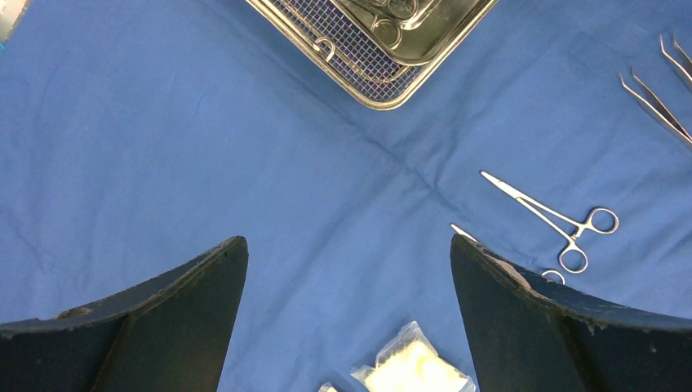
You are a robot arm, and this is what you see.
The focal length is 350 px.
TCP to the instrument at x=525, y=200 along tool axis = 13.1cm
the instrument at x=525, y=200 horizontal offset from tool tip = right by 17.0cm
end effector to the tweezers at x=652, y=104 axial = 18.4cm
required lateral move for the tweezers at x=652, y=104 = right
